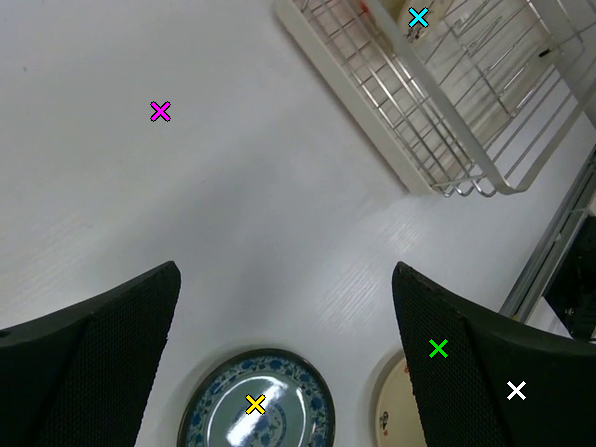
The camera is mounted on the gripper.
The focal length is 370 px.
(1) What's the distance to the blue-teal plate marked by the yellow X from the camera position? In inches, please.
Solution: 13.6 in
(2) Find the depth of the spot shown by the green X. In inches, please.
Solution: 3.8 in
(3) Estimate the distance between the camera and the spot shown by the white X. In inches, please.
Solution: 2.5 in
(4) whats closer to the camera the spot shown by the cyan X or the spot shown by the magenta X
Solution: the spot shown by the magenta X
